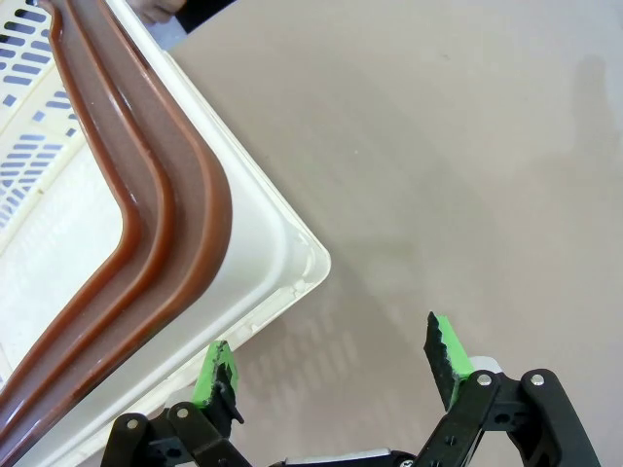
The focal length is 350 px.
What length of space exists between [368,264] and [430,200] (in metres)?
0.064

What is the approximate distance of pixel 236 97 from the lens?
27.5 cm

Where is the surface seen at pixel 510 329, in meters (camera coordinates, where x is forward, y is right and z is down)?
(0.225, 0.146, 0.065)

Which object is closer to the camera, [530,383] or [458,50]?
[530,383]

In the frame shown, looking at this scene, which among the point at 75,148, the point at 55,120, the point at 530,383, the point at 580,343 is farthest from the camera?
the point at 75,148

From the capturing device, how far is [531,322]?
22.3 centimetres

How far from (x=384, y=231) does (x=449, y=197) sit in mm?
54

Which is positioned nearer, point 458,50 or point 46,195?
point 458,50

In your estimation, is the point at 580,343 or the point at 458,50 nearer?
the point at 580,343

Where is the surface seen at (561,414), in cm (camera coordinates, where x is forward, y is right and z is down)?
(7.3, 7.0, 4.9)

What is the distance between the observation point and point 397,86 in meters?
0.255

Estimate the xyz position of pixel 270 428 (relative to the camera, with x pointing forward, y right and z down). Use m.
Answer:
(0.244, -0.032, 0.145)

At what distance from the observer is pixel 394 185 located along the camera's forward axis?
9.79 inches

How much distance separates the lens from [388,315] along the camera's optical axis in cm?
24.0

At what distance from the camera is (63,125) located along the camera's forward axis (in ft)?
0.806

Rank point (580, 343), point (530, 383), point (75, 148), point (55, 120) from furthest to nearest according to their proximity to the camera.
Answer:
point (75, 148), point (55, 120), point (580, 343), point (530, 383)

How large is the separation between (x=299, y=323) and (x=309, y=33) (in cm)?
24.1

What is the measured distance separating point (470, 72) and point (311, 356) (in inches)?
10.14

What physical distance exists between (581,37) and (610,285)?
0.243 metres

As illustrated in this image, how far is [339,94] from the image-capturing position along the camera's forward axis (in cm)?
26.2

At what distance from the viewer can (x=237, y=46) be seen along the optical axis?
28.1 cm

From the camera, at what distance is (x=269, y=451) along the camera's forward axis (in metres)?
0.242

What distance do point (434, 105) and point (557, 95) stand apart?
0.119 metres
